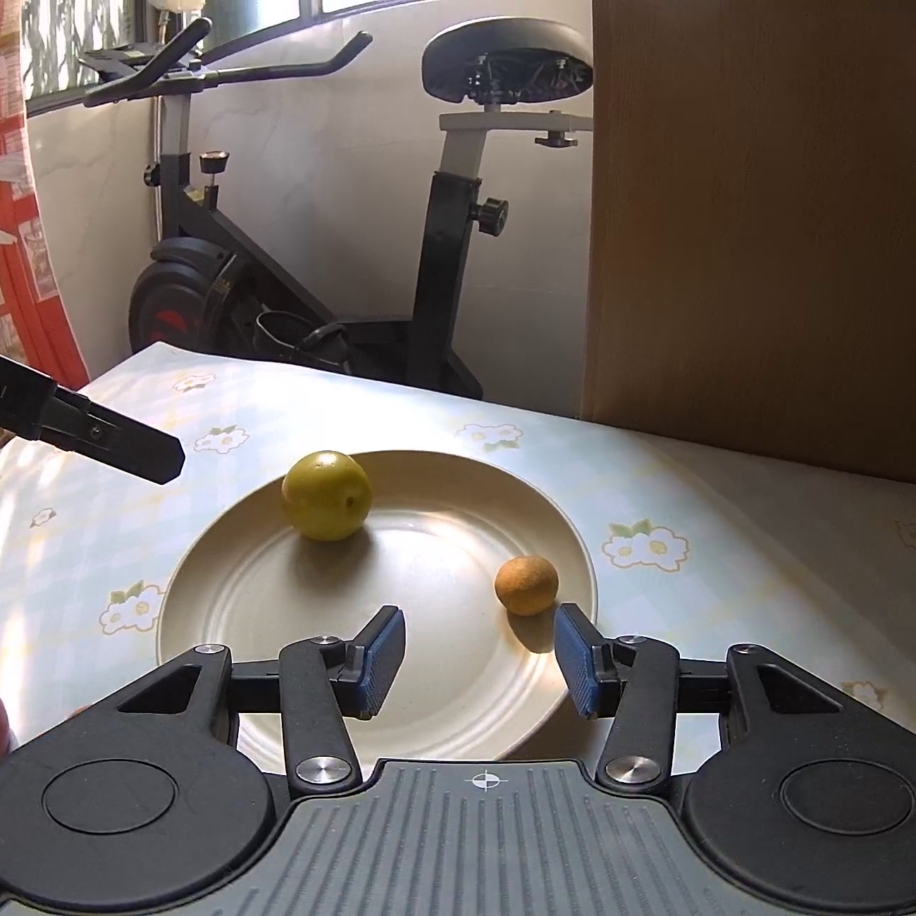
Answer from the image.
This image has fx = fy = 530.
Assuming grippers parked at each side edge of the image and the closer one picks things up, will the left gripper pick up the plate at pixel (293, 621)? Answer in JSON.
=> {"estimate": "yes"}
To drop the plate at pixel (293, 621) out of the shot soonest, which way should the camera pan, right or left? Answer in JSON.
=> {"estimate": "right"}
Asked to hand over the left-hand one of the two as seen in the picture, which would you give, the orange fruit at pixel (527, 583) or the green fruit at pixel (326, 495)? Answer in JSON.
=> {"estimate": "the green fruit"}
